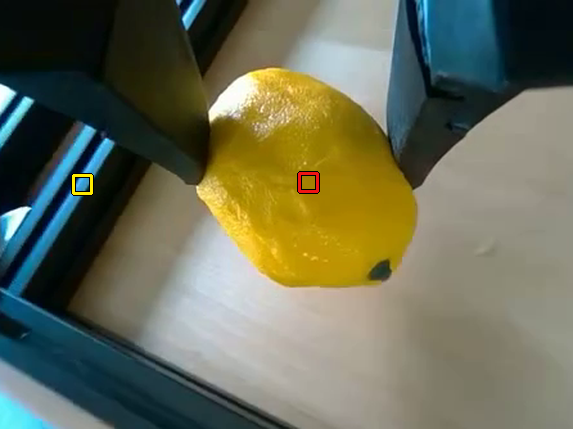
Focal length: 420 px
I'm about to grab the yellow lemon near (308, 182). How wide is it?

2.3 inches

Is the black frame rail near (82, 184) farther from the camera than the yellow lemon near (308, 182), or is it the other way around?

the black frame rail

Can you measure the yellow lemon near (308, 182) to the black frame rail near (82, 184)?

4.6 inches

